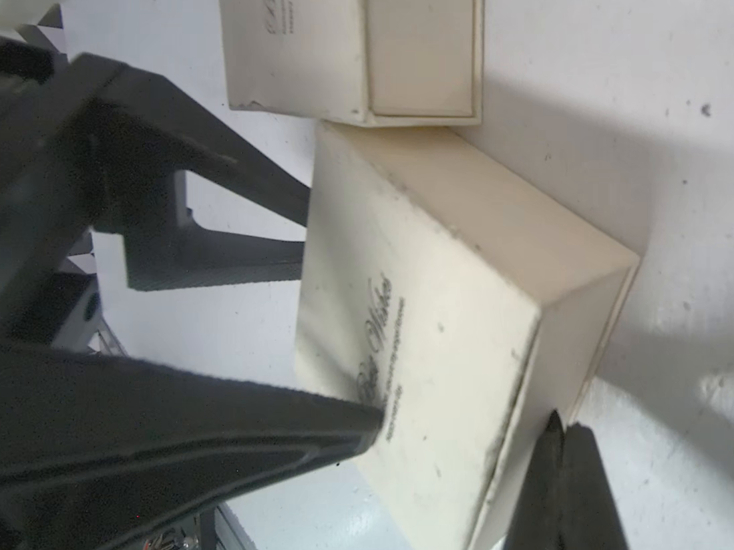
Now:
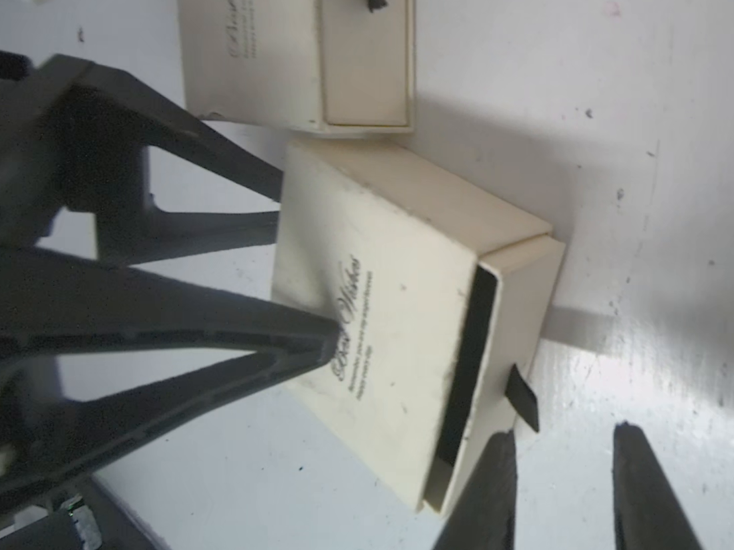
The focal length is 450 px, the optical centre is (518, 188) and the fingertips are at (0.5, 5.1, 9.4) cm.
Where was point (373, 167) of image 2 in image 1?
[417, 164]
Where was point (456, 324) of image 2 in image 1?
[506, 391]
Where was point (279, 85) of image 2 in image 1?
[319, 66]
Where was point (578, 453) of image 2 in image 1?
[649, 542]
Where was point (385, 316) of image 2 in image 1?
[418, 355]
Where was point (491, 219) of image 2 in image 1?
[559, 248]
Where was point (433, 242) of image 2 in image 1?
[482, 280]
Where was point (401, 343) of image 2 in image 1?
[437, 393]
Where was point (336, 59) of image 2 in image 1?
[384, 31]
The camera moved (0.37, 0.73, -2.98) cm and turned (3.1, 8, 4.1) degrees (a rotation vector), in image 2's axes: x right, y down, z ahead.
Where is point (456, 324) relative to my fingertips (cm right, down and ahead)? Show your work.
Match in image 1: (506, 391)
Lens distortion: small
With the camera's turn undone = (506, 391) rotated by (-3.1, -8, -4.1) degrees = (457, 426)
Shift in y = 426 - 324 = 102 px
Pixels from centre = 426 - 188 = 238 px
Depth = (focal length * move down - pixels from centre * move ahead) / shift = (450 * 0.73 - 238 * (-2.98)) / 102 = (328.5 - (-709.24)) / 102 = 1037.74 / 102 = 10.2 cm
Right of the camera: about -1.4 cm
Down from the camera: about 2.9 cm
Offset = (right, down, depth) - fingertips = (-1.4, 2.9, 10.2) - (0.5, 5.1, 9.4) = (-1.9, -2.2, 0.8) cm
Is that point where the fingertips would close? no
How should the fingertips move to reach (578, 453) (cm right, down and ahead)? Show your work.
Match in image 1: (649, 542)
Lens distortion: small
With the camera's turn undone = (649, 542) rotated by (-3.1, -8, -4.1) degrees = (613, 561)
Shift in y = 561 - 453 = 108 px
Pixels from centre = 561 - 188 = 373 px
Depth = (focal length * move down - pixels from centre * move ahead) / shift = (450 * 0.73 - 373 * (-2.98)) / 108 = (328.5 - (-1111.54)) / 108 = 1440.04 / 108 = 13.3 cm
Right of the camera: about 1.8 cm
Down from the camera: about 7.3 cm
Offset = (right, down, depth) - fingertips = (1.8, 7.3, 13.3) - (0.5, 5.1, 9.4) = (1.3, 2.2, 3.9) cm
Is that point where the fingertips would close? no
